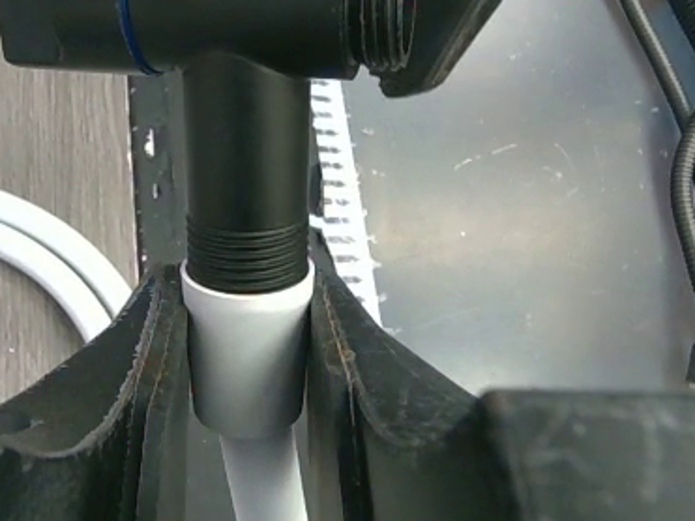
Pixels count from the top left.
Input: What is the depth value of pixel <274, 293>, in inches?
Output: 4.6 in.
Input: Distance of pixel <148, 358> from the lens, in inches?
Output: 3.7 in from the camera.
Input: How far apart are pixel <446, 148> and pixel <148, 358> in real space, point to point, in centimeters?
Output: approx 38.2 cm
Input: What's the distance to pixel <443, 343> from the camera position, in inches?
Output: 16.2 in.
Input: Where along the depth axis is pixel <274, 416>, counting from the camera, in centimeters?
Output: It's 12.5 cm away.
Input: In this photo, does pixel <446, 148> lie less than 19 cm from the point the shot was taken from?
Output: no
